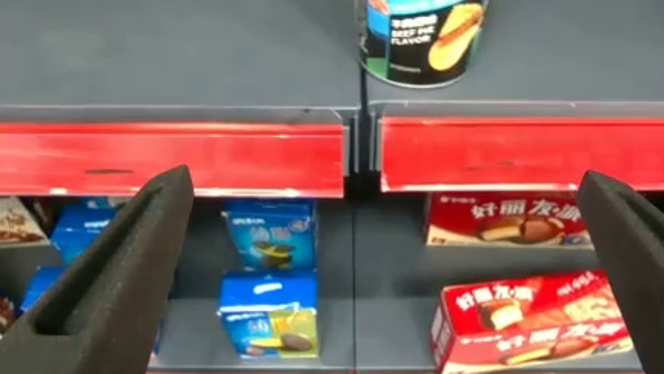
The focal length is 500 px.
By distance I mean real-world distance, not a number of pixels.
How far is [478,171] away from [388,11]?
0.103m

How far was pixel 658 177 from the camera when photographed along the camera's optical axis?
282mm

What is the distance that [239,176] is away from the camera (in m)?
0.286

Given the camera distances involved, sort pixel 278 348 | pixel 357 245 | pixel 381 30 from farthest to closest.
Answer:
pixel 357 245, pixel 278 348, pixel 381 30

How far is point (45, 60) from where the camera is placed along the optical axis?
0.968ft

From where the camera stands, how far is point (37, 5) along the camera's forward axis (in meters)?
0.329

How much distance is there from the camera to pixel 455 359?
0.540 m

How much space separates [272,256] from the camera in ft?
1.962

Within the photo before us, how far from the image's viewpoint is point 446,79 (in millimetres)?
291

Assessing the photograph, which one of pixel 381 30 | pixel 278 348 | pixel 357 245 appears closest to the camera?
pixel 381 30

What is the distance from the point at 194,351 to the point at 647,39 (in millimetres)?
522

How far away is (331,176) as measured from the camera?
289mm

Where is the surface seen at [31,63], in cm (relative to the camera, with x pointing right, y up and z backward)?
(-17.0, 7.0, -29.4)

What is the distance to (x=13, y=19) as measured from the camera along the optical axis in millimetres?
319

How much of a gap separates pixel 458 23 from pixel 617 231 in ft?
0.614

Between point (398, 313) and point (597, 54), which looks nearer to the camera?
point (597, 54)

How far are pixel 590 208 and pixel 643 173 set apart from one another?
20.3cm

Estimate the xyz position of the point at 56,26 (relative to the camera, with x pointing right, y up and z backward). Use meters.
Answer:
(-0.168, 0.097, -0.315)

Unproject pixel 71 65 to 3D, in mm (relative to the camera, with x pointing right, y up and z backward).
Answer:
(-148, 69, -294)

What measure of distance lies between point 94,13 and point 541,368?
0.570 meters

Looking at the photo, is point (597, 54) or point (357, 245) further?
point (357, 245)

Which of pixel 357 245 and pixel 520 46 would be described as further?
pixel 357 245

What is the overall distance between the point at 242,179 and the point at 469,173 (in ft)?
0.428
